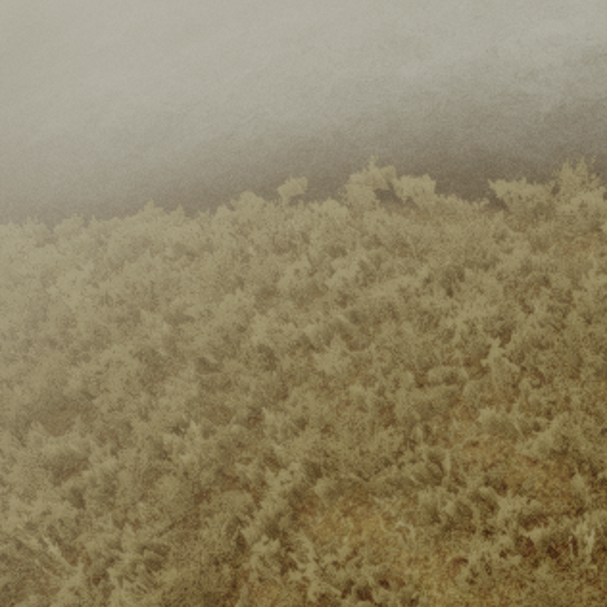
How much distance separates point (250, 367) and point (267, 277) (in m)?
1.50

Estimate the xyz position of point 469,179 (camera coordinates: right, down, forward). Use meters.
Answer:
(2.25, -1.68, 7.92)

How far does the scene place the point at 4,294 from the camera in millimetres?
8894

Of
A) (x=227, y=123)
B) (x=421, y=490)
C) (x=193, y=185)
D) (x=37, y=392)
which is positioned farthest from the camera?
(x=227, y=123)

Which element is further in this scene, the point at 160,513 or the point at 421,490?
the point at 160,513

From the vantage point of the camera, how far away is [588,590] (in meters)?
4.16

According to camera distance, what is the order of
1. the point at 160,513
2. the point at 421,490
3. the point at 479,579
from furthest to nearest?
1. the point at 160,513
2. the point at 421,490
3. the point at 479,579

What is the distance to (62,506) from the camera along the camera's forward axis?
6.49 m

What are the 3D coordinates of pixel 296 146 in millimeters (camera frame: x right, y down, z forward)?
(-92, -2655, 10207)

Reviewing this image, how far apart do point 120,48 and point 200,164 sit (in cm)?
859

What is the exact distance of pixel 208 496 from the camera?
250 inches

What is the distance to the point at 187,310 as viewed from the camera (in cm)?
783

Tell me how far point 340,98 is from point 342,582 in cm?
821

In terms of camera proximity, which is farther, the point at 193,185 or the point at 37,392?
the point at 193,185

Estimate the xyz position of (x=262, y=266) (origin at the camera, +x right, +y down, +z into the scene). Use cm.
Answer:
(-46, -50, 779)

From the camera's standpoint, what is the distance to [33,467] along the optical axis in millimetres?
7091

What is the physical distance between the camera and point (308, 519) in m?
5.76

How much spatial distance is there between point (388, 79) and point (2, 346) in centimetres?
728

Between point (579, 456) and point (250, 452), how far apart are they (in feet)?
10.2

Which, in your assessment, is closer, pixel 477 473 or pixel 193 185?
pixel 477 473

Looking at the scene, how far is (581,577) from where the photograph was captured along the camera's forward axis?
4545 millimetres

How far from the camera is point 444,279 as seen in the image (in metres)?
6.78

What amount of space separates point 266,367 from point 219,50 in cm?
1044
